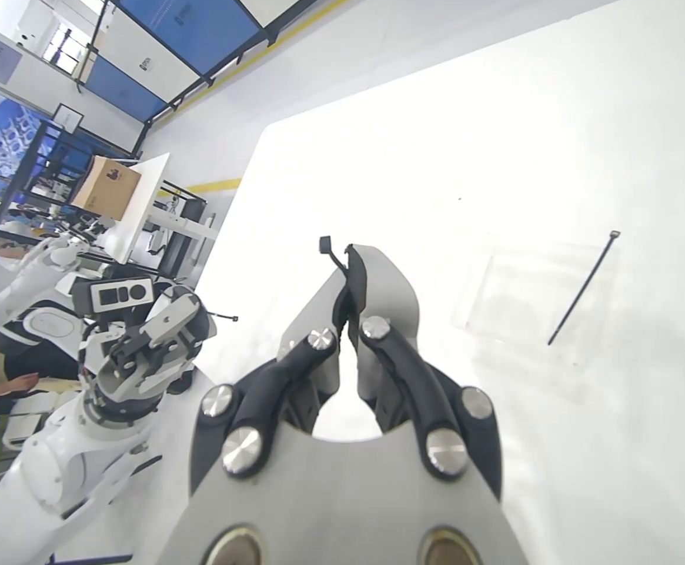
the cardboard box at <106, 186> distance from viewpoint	1.42 m
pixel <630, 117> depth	0.22 m
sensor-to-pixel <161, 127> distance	3.74 m
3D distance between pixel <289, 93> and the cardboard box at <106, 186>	1.33 m
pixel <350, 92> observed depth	1.47 m
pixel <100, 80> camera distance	3.58 m
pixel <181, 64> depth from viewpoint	2.99 m
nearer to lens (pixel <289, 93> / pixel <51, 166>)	Pixel <289, 93>
